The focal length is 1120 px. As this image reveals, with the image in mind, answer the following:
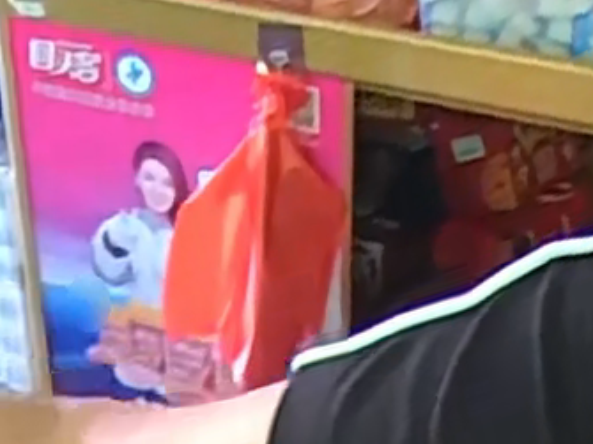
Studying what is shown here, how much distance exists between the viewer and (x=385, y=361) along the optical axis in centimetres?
25.7

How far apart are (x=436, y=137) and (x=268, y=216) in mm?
775

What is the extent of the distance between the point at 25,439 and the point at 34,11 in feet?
4.570

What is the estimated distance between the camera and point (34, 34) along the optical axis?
5.408ft

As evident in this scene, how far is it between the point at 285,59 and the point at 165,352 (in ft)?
1.947

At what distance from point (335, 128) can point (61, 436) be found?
1171 mm

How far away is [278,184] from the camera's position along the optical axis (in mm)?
1478

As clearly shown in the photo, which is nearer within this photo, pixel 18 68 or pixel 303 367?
pixel 303 367

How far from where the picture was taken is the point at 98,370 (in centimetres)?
185.3

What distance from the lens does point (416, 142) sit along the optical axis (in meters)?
2.252

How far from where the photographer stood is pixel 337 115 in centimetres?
146.3

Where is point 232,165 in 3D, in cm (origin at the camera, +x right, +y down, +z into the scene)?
(-8.0, -7.2, 144.8)

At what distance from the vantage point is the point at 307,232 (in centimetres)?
151.3

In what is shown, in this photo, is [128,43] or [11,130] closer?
[128,43]

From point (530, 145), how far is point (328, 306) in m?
0.912

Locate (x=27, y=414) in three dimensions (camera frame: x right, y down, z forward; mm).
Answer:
(-75, 54, 322)

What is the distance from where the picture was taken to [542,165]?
7.457 ft

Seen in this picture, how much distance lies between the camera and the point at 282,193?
58.29 inches

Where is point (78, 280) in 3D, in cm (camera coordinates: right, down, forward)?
(-36.2, 9.8, 192.4)

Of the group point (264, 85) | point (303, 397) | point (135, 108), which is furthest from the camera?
point (135, 108)

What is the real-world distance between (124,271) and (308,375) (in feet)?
5.076

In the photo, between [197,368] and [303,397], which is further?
[197,368]

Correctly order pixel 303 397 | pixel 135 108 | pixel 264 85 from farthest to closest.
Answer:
pixel 135 108 → pixel 264 85 → pixel 303 397
